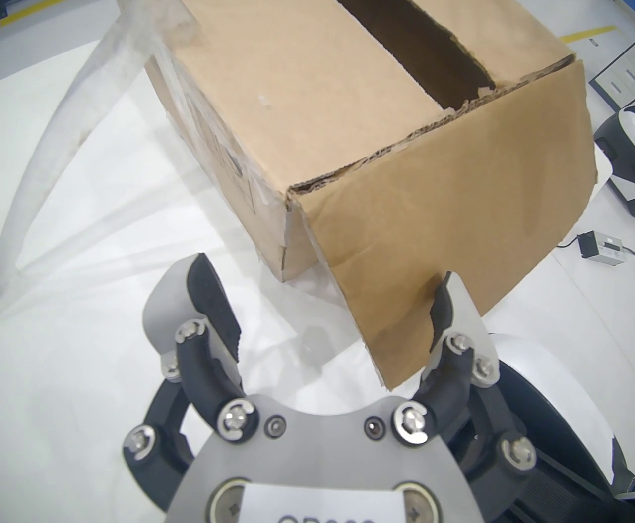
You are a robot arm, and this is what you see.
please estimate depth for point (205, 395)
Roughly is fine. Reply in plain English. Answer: I'd estimate 7 cm.
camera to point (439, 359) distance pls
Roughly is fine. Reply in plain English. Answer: Maybe 8 cm.
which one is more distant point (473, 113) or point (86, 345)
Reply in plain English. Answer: I'd go with point (86, 345).
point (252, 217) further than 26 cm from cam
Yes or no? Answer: no
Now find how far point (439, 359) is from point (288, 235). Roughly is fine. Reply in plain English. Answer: Close to 8 cm.
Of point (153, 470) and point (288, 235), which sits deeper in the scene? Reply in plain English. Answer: It would be point (288, 235).
